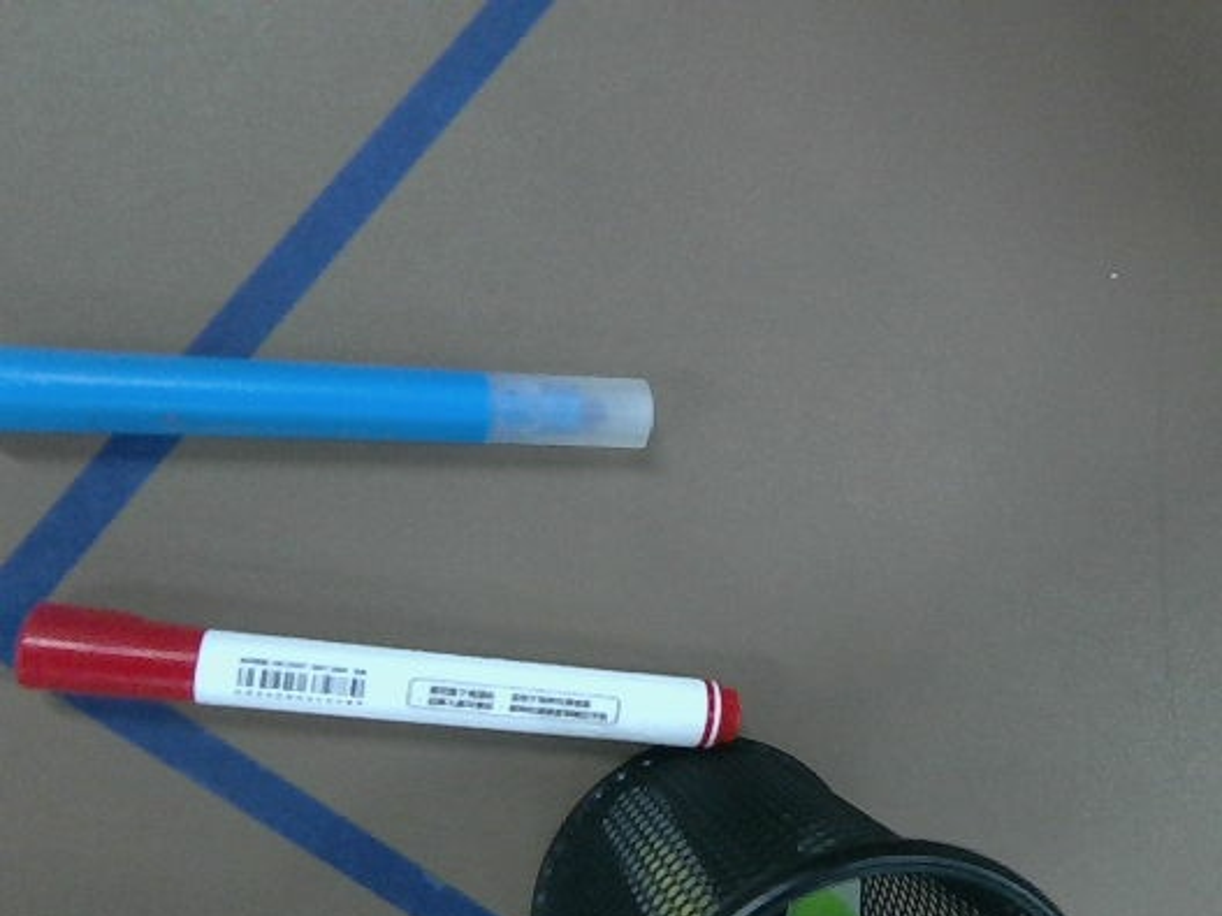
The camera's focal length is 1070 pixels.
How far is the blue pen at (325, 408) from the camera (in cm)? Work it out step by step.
Actual span ≈ 1.4 cm
Endpoints: (324, 437), (327, 366)
Apparent span = √((327 - 324)² + (437 - 366)²) = 71 px
Distance from the camera = focal length · actual span / apparent span = 1070 · 1.4 / 71 = 21.1 cm
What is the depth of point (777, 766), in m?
0.239
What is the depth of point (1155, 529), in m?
0.294
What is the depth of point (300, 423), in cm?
21.4
